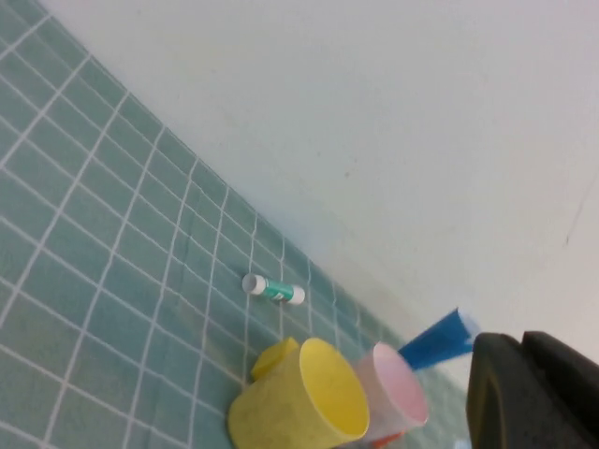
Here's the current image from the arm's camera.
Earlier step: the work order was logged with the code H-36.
### How much distance separates the camera from the pink cup at pixel (x=399, y=388)? (Unit: millimeters)
Roughly 520 millimetres from the viewpoint.

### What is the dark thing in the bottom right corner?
Part of the robot's gripper

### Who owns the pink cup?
Can't tell from the photo

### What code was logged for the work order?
H-36

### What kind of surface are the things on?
A grey-green surface with pale grid lines

